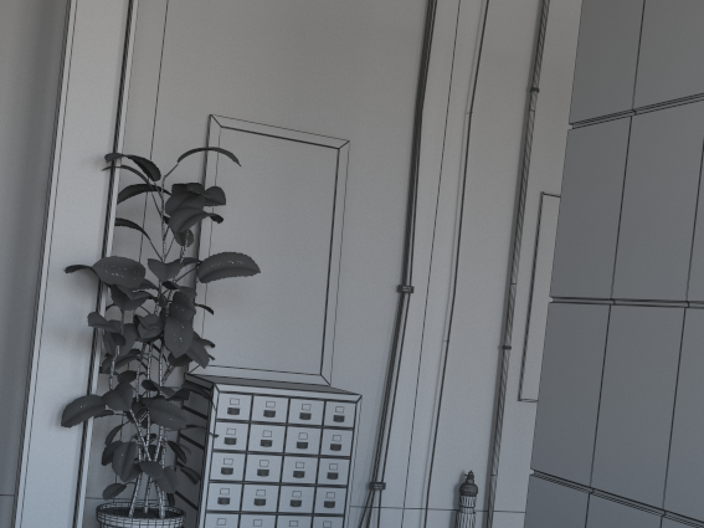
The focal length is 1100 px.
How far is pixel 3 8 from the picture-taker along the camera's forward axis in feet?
19.1

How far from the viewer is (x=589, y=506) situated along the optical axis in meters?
4.62

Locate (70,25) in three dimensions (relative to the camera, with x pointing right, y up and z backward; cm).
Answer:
(-128, 108, -525)

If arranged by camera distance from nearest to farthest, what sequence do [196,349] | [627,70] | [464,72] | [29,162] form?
[627,70]
[196,349]
[29,162]
[464,72]

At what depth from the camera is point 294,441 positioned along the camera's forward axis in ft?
18.5

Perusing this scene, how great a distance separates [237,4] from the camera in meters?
6.28

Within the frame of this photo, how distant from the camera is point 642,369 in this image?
14.5ft

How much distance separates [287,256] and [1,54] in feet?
5.85

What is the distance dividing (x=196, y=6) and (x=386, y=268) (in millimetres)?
1803

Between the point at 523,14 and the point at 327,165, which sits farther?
the point at 523,14

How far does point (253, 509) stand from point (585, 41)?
2811 mm

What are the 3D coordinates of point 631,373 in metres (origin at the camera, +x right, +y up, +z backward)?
(1.16, -0.45, -4.48)

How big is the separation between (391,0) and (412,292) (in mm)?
1718

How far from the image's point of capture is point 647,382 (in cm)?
437

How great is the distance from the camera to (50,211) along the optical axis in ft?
17.1

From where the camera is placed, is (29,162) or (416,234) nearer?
(29,162)

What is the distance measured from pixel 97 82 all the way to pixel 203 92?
92cm

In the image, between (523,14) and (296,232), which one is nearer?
(296,232)

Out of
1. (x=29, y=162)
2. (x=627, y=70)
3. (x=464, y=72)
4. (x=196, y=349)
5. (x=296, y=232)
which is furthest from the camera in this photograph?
(x=464, y=72)

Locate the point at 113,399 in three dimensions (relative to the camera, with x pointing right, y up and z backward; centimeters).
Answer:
(-106, -60, -496)

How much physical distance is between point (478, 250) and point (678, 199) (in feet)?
8.28

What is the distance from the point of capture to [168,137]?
612 centimetres

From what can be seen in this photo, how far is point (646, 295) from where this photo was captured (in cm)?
445
